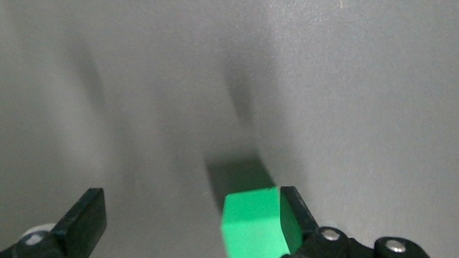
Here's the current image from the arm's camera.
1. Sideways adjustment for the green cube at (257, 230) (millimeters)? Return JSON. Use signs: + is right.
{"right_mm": 35}
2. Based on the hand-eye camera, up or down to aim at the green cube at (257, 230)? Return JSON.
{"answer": "down"}
